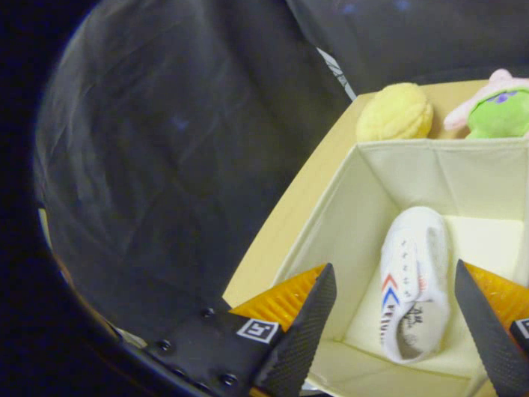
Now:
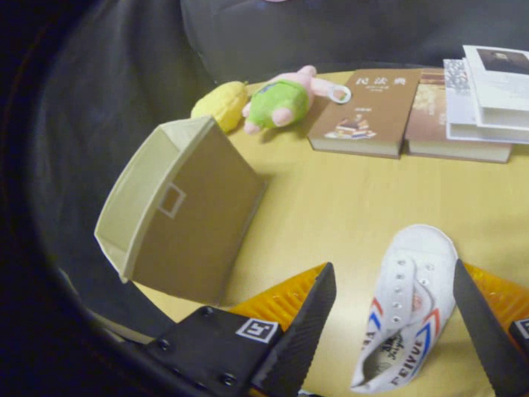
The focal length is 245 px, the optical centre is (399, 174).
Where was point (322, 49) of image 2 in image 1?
[487, 50]
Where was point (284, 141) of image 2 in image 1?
hidden
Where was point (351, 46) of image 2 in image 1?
[523, 49]
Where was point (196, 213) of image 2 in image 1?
hidden
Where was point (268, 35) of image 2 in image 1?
[418, 31]
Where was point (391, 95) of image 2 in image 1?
out of view
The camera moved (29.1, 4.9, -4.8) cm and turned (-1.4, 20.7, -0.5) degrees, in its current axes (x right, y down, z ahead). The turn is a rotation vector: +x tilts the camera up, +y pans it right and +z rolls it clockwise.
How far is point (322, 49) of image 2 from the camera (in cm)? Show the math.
Same point in image 1: (487, 50)
Lens distortion: too large to triangulate
Estimated depth ≈ 68.2 cm
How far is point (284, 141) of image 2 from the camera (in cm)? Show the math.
Same point in image 1: hidden, so can't triangulate
Estimated depth ≈ 45.7 cm
